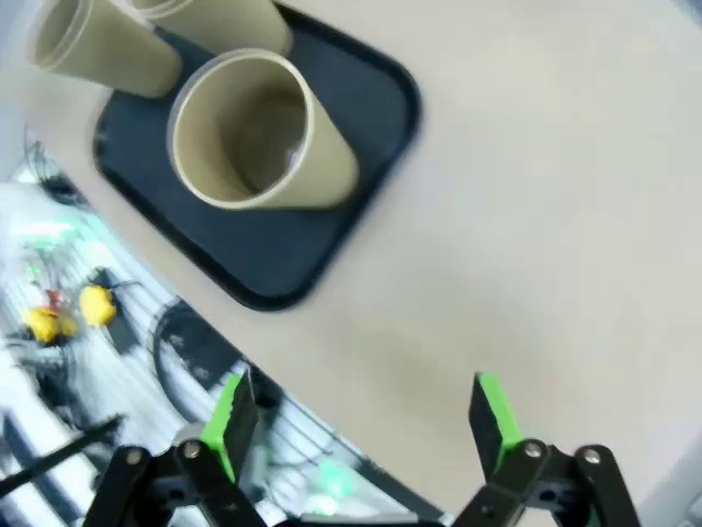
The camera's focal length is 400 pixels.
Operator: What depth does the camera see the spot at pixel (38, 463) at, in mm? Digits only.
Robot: 360
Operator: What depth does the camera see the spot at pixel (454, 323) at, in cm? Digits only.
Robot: 34.4
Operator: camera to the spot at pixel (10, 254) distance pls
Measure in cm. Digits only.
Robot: 53.1
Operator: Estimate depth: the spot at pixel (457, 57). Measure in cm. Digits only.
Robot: 32.0
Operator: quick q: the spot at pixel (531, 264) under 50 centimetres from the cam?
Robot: yes
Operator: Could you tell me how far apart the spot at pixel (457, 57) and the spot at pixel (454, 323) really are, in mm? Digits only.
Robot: 244
